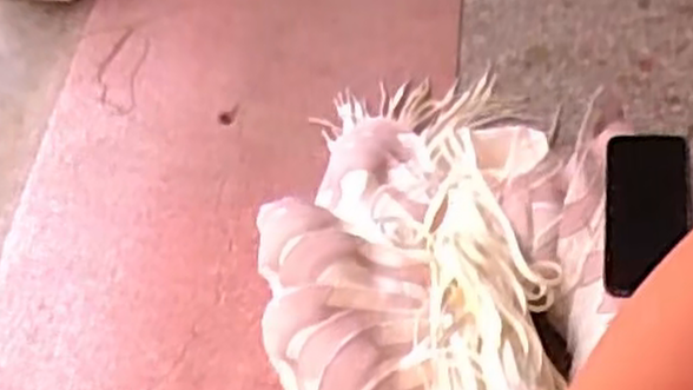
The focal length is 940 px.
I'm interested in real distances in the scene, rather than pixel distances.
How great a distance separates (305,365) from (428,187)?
23.2cm

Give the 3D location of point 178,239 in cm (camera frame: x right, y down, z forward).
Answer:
(-19.4, 5.2, 111.0)

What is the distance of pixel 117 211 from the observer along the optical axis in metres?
1.130

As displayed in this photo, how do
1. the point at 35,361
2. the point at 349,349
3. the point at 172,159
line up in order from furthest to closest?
the point at 172,159
the point at 35,361
the point at 349,349

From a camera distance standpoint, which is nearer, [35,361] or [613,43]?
[35,361]

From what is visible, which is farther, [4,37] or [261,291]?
[4,37]

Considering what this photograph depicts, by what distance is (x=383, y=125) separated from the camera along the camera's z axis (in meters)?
1.012

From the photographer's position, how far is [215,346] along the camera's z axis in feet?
3.338

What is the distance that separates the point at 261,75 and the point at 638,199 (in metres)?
0.560

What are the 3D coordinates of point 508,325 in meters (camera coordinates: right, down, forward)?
(0.142, 0.115, 0.807)

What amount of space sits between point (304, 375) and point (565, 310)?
0.262 m

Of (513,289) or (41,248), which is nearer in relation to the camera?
(513,289)

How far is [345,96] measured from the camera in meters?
1.194

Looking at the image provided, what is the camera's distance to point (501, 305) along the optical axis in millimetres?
826

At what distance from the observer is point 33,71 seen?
1.338 meters

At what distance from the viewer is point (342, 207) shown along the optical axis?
3.208 ft

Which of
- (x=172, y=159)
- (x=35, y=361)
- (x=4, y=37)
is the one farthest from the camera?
(x=4, y=37)

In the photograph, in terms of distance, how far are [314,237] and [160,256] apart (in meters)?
0.297

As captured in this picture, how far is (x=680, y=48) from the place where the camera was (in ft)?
3.975

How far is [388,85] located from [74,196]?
40.4 cm

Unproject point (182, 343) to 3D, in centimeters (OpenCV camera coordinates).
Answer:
(-17.6, 16.0, 102.5)

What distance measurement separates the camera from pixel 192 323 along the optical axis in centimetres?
103.9

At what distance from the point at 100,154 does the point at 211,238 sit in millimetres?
195
